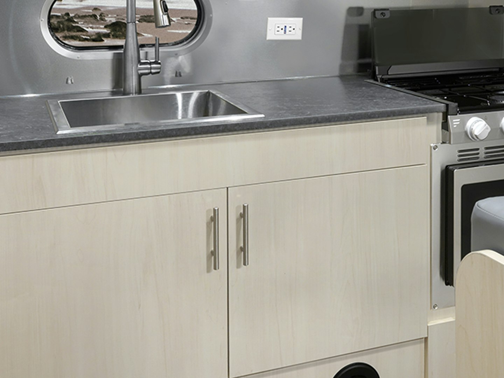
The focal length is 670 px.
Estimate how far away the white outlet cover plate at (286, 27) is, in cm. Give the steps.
Endpoints: (266, 28), (302, 28)
Actual span ~ 12.9 cm
Span in pixels = 302 - 266 = 36 px
Depth = focal length * actual span / span in pixels = 670 * 12.9 / 36 = 240.1 cm
